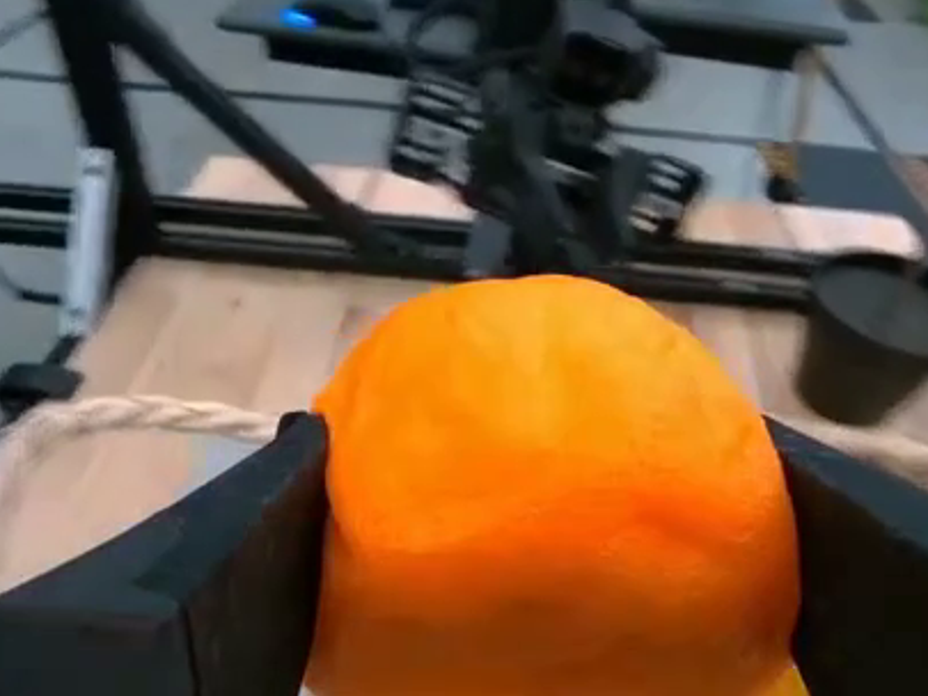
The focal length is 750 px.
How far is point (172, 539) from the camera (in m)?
0.067
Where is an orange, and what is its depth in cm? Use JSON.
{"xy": [560, 559], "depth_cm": 7.9}
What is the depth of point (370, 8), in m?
0.959
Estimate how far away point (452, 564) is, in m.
0.080
